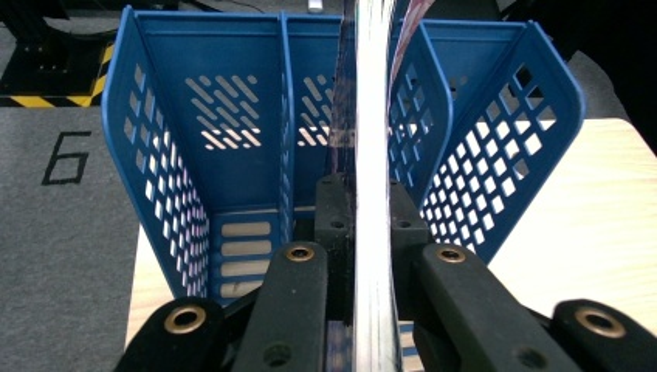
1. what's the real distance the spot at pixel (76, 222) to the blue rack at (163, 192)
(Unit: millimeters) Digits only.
1000
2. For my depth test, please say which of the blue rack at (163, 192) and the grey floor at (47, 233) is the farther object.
grey floor
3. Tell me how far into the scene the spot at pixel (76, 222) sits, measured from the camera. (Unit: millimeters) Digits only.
989
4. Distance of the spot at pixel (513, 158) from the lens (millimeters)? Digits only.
249
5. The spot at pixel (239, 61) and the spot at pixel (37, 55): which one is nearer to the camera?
spot at pixel (239, 61)
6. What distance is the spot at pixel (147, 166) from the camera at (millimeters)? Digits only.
198
